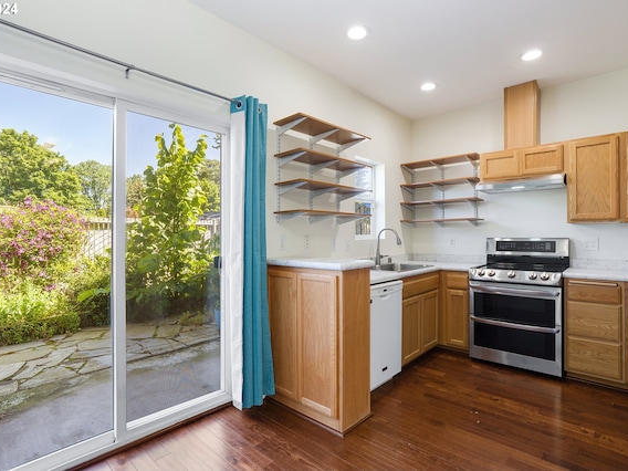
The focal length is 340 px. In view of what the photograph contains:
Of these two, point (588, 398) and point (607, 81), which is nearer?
point (588, 398)

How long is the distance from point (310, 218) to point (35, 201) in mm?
1973

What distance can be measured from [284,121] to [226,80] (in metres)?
0.52

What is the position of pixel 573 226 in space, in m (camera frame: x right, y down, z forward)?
(2.65, -0.10, 3.43)

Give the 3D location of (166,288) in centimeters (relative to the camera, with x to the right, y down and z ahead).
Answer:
(-99, 35, 232)

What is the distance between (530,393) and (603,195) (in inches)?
73.9

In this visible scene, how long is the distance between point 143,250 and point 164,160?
612 mm

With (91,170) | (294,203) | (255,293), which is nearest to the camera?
(91,170)

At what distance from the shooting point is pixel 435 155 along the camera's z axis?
14.5 feet

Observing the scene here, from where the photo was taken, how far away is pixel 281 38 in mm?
2729

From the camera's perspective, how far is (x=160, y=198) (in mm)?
2298

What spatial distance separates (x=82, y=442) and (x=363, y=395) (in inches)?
66.2

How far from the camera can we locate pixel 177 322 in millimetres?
2374

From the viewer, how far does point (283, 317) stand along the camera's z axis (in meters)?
2.55

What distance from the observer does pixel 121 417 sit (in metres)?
2.05

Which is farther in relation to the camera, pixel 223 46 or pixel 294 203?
pixel 294 203

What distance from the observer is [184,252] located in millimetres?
2410

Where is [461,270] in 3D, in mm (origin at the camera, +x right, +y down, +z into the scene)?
(1556, 366, 3567)

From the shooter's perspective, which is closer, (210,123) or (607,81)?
(210,123)

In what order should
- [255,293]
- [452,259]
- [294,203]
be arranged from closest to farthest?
1. [255,293]
2. [294,203]
3. [452,259]

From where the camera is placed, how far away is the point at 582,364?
2875 mm

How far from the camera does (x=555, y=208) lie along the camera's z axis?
3.53 metres

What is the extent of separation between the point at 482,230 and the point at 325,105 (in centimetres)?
235
